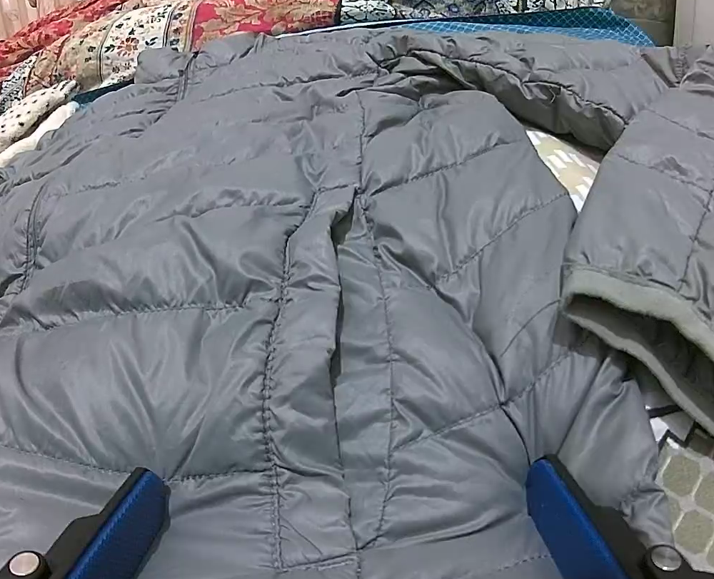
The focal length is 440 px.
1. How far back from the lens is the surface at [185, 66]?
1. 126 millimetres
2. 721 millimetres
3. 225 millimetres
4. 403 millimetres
4. 403 millimetres
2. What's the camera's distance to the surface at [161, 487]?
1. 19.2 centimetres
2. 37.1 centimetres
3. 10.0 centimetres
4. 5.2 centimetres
3. 10.0 centimetres
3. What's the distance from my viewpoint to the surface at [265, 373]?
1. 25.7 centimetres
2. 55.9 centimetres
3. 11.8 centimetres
3. 11.8 centimetres
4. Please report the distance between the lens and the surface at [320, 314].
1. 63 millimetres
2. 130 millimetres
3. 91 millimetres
2. 130 millimetres
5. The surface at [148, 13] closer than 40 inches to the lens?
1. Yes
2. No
1. Yes
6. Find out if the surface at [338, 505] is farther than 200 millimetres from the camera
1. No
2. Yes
1. No
